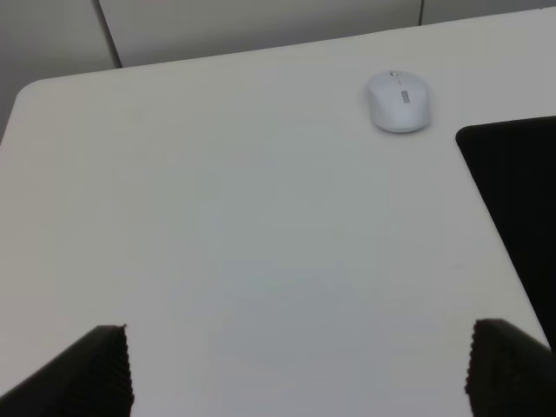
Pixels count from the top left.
* **camera-to-mouse distance (centimeters):** 56
* **the mouse width, estimated (centimeters):** 6
